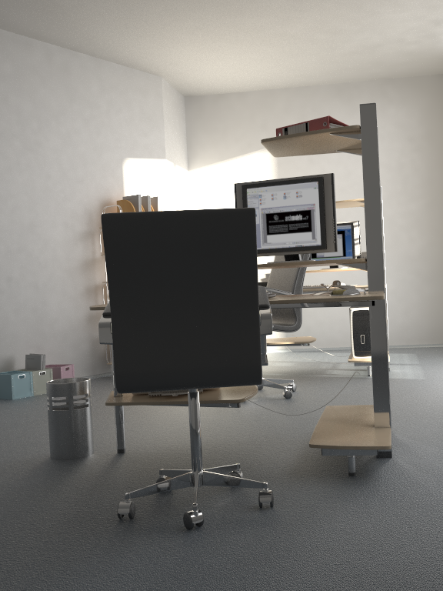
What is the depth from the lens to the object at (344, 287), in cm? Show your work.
Edge pixels: (330, 287), (355, 287)
True size across the view ≈ 11.5 cm
Apparent size = 355 - 330 = 25 px
Focal length ≈ 680 px
Distance = focal length · true size / apparent size = 680 · 11.5 / 25 = 312.8 cm
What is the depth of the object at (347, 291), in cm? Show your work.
Edge pixels: (330, 292), (359, 290)
True size across the view ≈ 12.6 cm
Apparent size = √((359 - 330)² + (292 - 290)²) = 29 px
Distance = focal length · true size / apparent size = 680 · 12.6 / 29 = 295.4 cm
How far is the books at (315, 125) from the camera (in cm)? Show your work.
Edge pixels: (276, 133), (344, 123)
True size across the view ≈ 33.5 cm
Apparent size = √((344 - 276)² + (133 - 123)²) = 69 px
Distance = focal length · true size / apparent size = 680 · 33.5 / 69 = 330.1 cm
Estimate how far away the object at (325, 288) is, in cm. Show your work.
Edge pixels: (309, 287), (342, 287)
True size across the view ≈ 15.5 cm
Apparent size = 342 - 309 = 33 px
Distance = focal length · true size / apparent size = 680 · 15.5 / 33 = 319.4 cm
